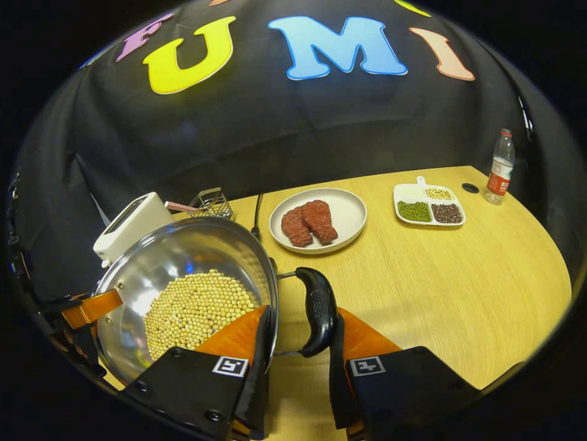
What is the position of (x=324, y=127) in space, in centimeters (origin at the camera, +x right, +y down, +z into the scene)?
(8.6, -30.1, 49.8)

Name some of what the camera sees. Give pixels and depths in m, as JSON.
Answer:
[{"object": "pot", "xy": [183, 294], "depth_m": 0.212}, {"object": "bench", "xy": [455, 282], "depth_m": 0.223}]

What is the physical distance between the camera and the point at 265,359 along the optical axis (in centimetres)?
7.6

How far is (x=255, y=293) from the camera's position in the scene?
0.631 ft

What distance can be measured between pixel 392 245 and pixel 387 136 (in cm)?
39.2

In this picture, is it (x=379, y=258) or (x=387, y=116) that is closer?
(x=379, y=258)

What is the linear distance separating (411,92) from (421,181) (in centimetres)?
31.9

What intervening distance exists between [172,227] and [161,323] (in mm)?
148

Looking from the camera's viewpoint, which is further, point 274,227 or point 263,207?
point 263,207

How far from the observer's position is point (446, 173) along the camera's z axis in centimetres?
48.8

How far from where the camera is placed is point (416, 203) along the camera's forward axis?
15.11 inches

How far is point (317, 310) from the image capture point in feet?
0.35

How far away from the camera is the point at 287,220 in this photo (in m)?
0.42

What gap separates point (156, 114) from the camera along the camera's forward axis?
0.43 metres

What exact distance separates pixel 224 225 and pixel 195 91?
1.719 ft

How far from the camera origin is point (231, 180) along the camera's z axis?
0.62 metres

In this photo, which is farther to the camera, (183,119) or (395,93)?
(183,119)

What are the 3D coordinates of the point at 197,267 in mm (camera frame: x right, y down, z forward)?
(-132, 72, 242)
